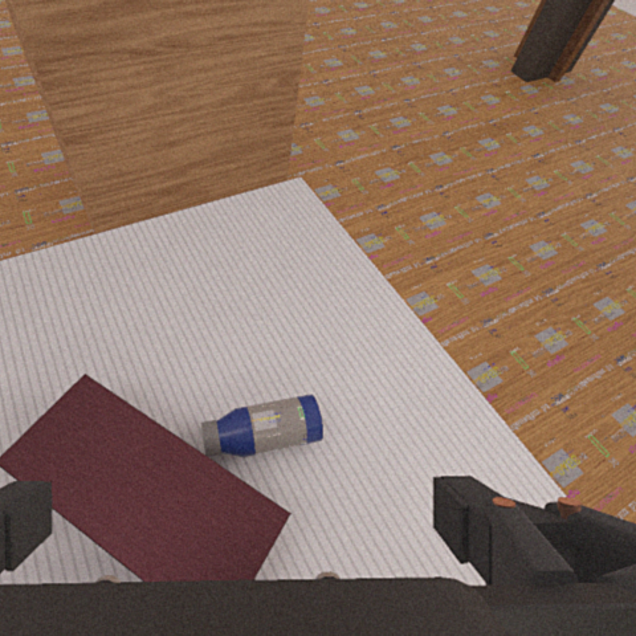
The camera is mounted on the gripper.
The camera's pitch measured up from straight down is 36°.
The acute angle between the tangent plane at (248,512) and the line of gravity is 90°.
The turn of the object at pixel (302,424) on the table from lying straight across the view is 16°.
